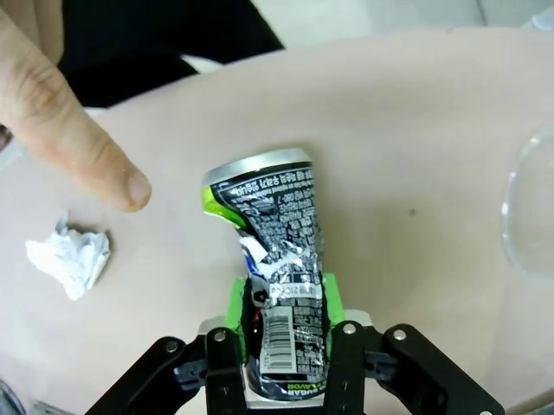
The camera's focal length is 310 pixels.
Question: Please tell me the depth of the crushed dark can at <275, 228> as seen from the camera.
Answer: Roughly 12.5 centimetres.

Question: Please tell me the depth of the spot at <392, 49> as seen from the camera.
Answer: Roughly 14.0 centimetres.

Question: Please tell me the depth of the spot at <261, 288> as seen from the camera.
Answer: Roughly 13.0 centimetres.

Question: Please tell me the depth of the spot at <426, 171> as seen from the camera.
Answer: Roughly 14.8 centimetres.

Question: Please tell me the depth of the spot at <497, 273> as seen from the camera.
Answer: Roughly 14.7 centimetres.

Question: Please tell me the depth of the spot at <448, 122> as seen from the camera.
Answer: Roughly 14.1 centimetres.

